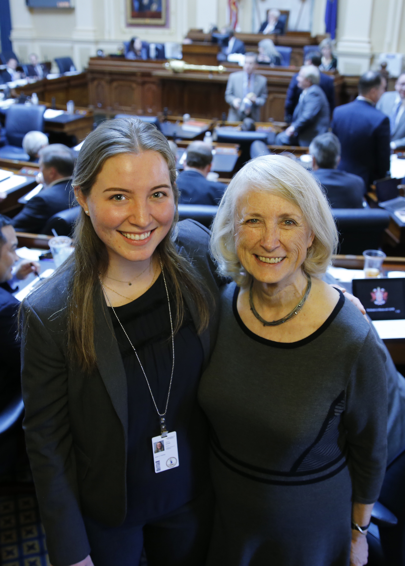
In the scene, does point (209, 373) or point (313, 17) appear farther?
point (313, 17)

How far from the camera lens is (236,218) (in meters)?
1.22

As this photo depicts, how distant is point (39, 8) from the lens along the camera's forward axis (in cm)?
1295

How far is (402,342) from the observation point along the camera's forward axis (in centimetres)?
214

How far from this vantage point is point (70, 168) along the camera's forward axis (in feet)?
11.7

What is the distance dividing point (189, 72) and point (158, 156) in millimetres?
8616

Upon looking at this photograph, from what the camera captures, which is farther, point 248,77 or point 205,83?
point 205,83

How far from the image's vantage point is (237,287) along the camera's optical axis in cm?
141

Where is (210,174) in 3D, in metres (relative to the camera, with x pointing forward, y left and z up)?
(4.33, -0.07, 0.96)

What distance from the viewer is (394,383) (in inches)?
57.3

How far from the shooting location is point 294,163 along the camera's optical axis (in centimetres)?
120

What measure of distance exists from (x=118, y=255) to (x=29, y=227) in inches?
94.7

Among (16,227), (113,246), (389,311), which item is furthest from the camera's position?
(16,227)

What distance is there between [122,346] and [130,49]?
432 inches

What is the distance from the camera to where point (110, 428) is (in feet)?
3.84

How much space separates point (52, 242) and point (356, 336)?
1.89 m

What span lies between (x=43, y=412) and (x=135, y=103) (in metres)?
9.98

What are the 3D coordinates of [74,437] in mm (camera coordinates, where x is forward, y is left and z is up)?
(1243, 326, -393)

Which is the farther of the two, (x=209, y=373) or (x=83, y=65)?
(x=83, y=65)

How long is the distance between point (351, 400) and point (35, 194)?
307 centimetres

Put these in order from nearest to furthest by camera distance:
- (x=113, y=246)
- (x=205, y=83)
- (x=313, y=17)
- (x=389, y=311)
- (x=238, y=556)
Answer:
(x=113, y=246) < (x=238, y=556) < (x=389, y=311) < (x=205, y=83) < (x=313, y=17)

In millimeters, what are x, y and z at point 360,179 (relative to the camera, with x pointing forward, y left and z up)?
(3531, -1137, 747)

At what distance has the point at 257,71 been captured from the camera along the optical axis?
8453mm
